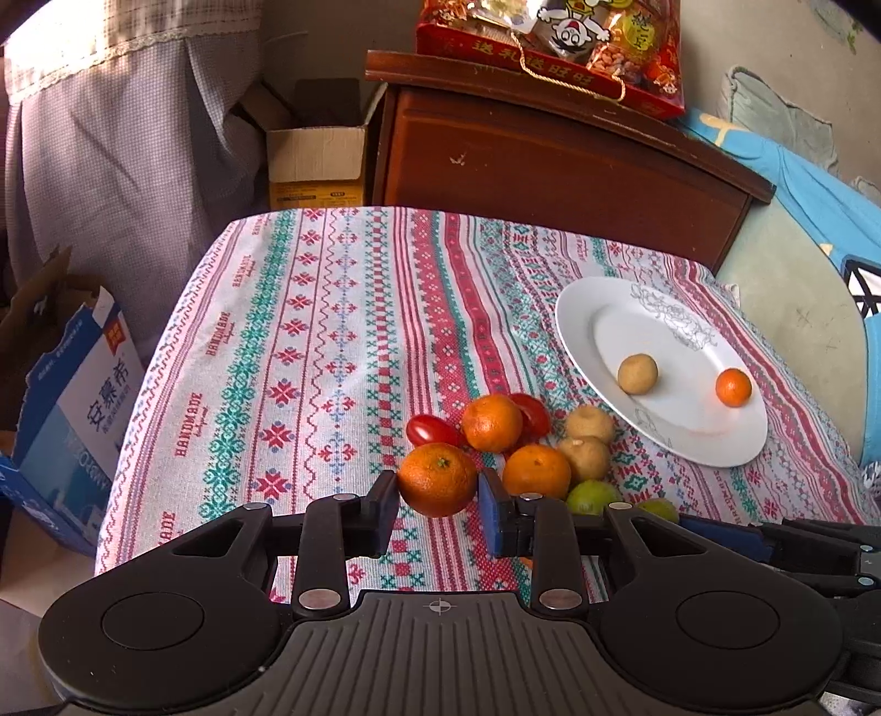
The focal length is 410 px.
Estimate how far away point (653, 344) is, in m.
0.31
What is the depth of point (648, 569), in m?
0.06
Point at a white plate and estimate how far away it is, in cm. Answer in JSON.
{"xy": [607, 319], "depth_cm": 32.1}
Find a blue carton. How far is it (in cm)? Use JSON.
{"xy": [90, 379], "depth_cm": 32.3}
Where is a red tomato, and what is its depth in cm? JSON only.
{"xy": [423, 428], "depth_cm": 20.3}
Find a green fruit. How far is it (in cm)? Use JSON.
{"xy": [592, 495], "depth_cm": 17.5}
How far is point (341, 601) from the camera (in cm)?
6.0
